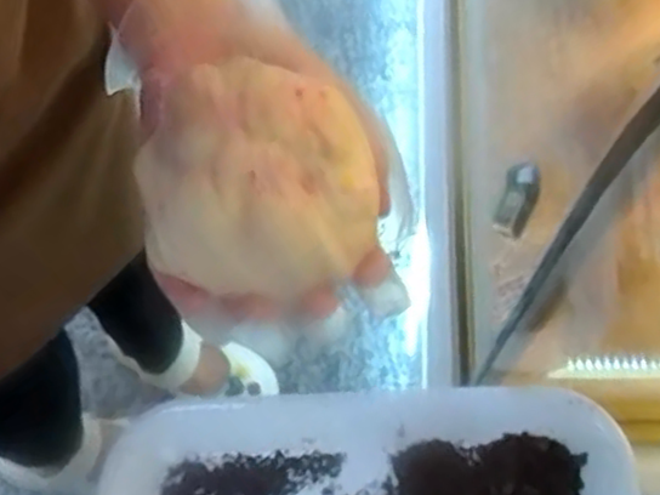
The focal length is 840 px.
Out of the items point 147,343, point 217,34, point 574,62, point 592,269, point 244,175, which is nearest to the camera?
point 244,175

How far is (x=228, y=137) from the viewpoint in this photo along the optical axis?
309mm

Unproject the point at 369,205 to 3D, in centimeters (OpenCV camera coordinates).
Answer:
(1.5, -1.6, 33.0)

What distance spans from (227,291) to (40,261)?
0.367m

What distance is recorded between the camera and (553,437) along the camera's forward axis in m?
0.460

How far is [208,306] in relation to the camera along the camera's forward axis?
1.086ft

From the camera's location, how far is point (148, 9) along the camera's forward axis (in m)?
0.352

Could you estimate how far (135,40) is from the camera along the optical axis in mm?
360

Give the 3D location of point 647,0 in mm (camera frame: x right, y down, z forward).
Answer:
(354, -275, 923)

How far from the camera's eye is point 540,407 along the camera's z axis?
0.459 meters

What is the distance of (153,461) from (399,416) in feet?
0.459

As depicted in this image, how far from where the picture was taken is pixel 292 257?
1.016ft

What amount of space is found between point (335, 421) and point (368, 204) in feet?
0.613

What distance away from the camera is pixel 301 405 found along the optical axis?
1.573 feet

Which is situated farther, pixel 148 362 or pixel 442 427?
pixel 148 362

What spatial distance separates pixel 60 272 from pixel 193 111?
0.382 m

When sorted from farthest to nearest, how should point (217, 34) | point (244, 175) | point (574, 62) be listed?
point (574, 62) > point (217, 34) > point (244, 175)

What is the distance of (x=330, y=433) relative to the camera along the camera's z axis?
18.66 inches

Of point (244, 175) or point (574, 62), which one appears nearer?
point (244, 175)

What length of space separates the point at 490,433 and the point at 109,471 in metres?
0.212

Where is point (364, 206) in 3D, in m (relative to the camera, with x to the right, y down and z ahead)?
(0.013, -0.016, 0.327)

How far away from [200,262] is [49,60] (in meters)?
0.335
